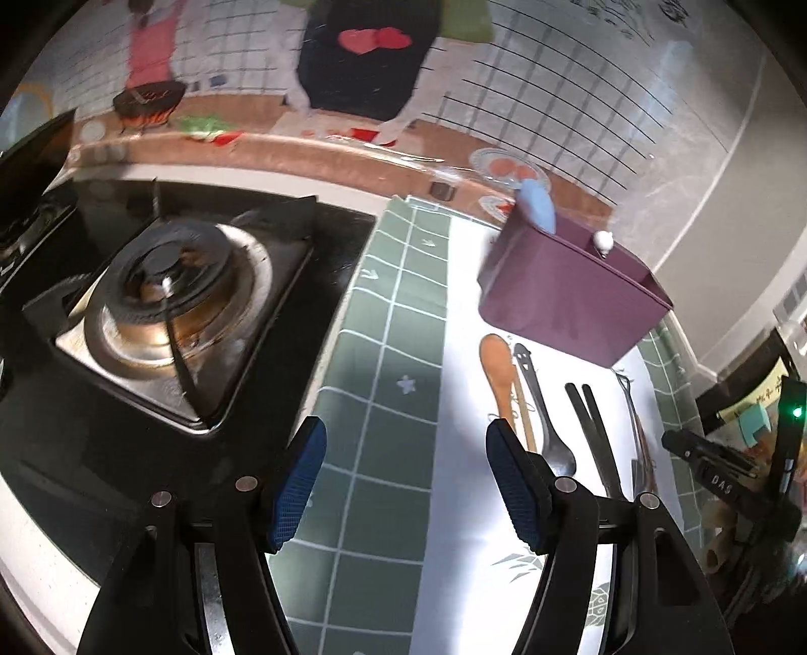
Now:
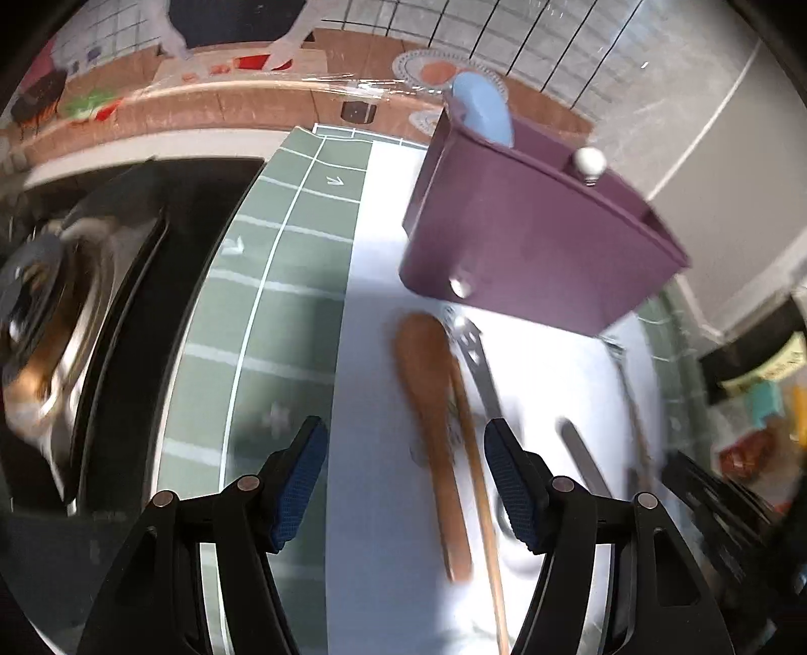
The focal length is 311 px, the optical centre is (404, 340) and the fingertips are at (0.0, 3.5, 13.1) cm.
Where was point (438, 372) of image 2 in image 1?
[505, 372]
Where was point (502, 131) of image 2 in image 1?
[549, 222]
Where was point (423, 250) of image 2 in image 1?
[498, 296]
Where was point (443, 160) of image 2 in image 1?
[515, 243]
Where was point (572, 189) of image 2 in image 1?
[588, 260]
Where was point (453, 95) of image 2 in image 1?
[521, 196]
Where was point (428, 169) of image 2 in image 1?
[501, 245]
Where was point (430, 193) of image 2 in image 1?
[504, 264]
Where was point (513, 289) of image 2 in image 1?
[551, 327]
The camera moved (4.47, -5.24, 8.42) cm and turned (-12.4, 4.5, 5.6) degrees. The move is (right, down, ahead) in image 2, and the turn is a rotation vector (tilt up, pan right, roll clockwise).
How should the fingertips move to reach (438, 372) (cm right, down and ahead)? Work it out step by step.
Same point in image 1: (505, 372)
Lens distortion: small
Without the rotation = (505, 372) rotated by (12.4, -4.5, -5.6) degrees = (478, 296)
Shift in y = 296 - 372 = -76 px
Pixels from centre = 296 - 340 = -44 px
Depth = (focal length × move down - pixels from centre × move ahead) / shift = (311 × (-5.24) - (-44) × 8.42) / (-76) = (-1629.64 - (-370.48)) / (-76) = -1259.16 / (-76) = 16.6 cm
Right of the camera = (x - centre x) × depth / focal length = (438 - 404) × 16.6 / 311 = 1.8 cm
Down from the camera = (y - centre y) × depth / focal length = (372 - 340) × 16.6 / 311 = 1.7 cm
Offset = (right, down, depth) - fingertips = (1.8, 1.7, 16.6) - (0.0, 3.5, 13.1) = (1.8, -1.8, 3.5) cm
Between the fingers? no
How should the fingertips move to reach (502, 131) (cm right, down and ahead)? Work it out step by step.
Same point in image 1: (549, 222)
Lens distortion: too large to triangulate
Estimated depth ≈ 13.8 cm
Right of the camera ≈ 5.4 cm
Down from the camera ≈ -11.7 cm
Offset = (right, down, depth) - fingertips = (5.4, -11.7, 13.8) - (0.0, 3.5, 13.1) = (5.4, -15.2, 0.7) cm
Between the fingers? no
